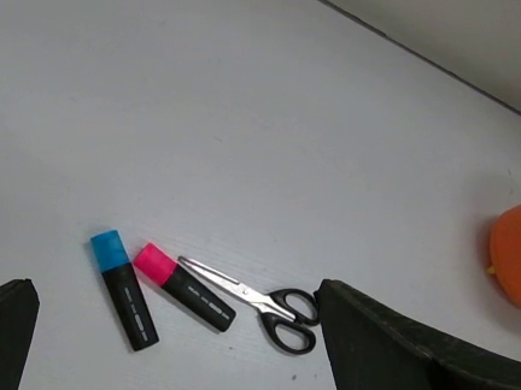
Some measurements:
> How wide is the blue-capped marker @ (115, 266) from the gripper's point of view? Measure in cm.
2.5 cm
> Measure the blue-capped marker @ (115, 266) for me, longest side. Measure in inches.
4.0 in
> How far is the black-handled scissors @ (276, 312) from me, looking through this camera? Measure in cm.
45.8 cm
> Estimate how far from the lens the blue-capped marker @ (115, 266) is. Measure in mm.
399 mm
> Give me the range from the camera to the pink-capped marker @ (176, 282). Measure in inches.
16.4 in
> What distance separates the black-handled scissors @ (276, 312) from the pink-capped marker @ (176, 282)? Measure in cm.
10.9 cm
